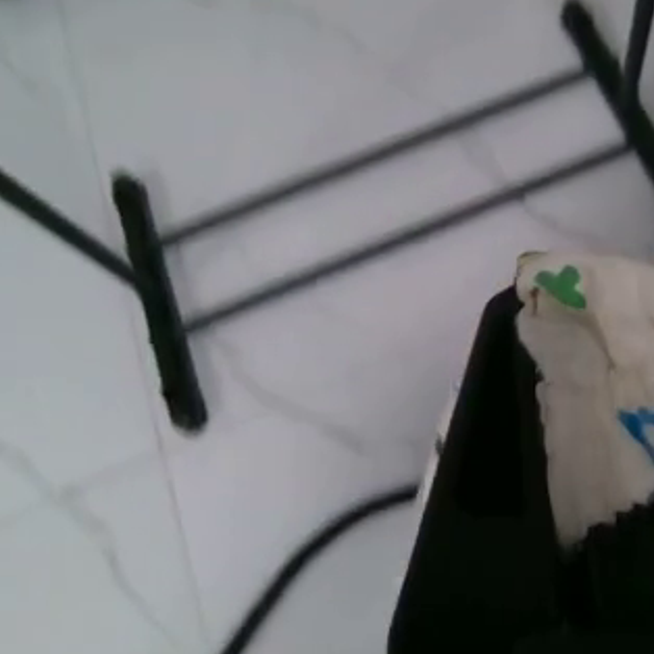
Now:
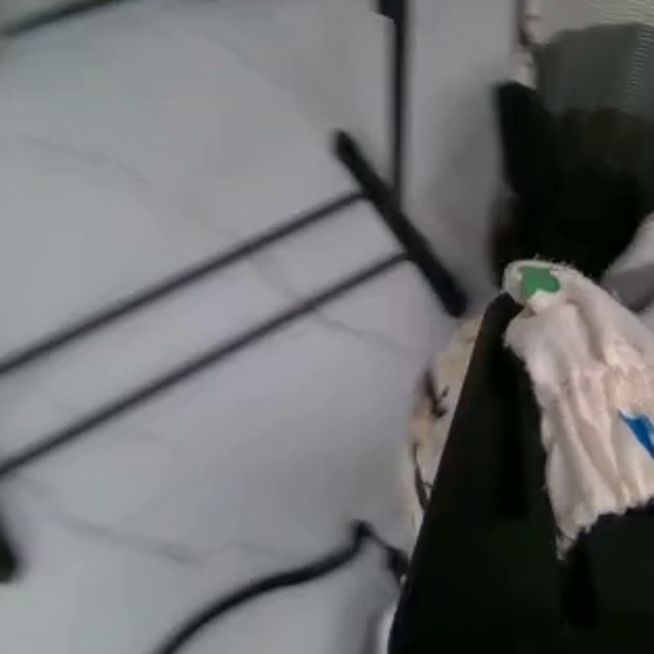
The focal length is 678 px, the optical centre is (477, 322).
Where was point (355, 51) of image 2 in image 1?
out of view
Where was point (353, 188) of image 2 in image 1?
[578, 65]
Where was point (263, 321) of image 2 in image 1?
[463, 205]
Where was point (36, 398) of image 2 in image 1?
[234, 258]
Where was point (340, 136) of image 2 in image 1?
[572, 4]
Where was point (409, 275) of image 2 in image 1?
[632, 170]
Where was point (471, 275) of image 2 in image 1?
out of view
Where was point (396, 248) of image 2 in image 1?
[619, 138]
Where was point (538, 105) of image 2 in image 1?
out of view
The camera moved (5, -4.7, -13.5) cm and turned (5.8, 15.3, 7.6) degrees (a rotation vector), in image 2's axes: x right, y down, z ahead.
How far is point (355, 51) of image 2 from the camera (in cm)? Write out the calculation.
Same point in image 1: out of view, so can't triangulate
Depth ≈ 133.2 cm
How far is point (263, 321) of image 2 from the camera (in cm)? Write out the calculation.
Same point in image 1: (463, 205)
Lens distortion: small
With the camera's turn undone = (463, 205) rotated by (-5.8, -15.3, -7.6) degrees = (267, 287)
Shift in y = 287 - 321 = -34 px
Pixels from centre = 287 - 322 = -35 px
Depth = (focal length × move down - pixels from centre × move ahead) / shift = (678 × (-4.7) - (-35) × (-13.5)) / (-34) = (-3186.6 - 472.5) / (-34) = -3659.1 / (-34) = 107.6 cm
